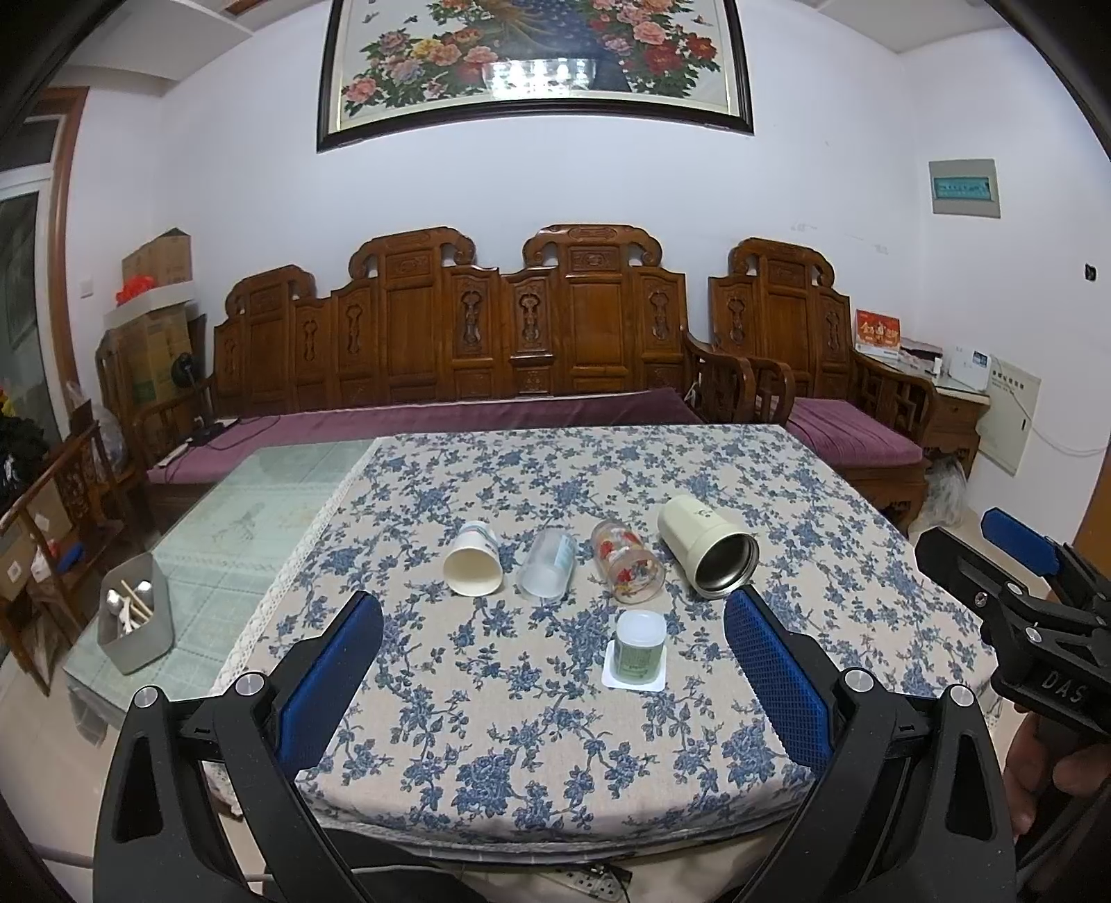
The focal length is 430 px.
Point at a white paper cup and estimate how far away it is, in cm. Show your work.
Pixel: (472, 565)
Edge pixels: (444, 561), (498, 557)
Span in the image = √((498 - 444)² + (561 - 557)²) = 54 px
Physical span ≈ 6.4 cm
Distance = focal length · physical span / span in the image = 430 · 6.4 / 54 = 51.0 cm
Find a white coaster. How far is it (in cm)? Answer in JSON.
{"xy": [611, 678], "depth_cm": 38.7}
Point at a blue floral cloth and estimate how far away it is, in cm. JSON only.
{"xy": [484, 738], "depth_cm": 32.7}
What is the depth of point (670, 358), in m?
1.556
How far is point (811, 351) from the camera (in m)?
1.531
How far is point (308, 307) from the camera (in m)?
1.494
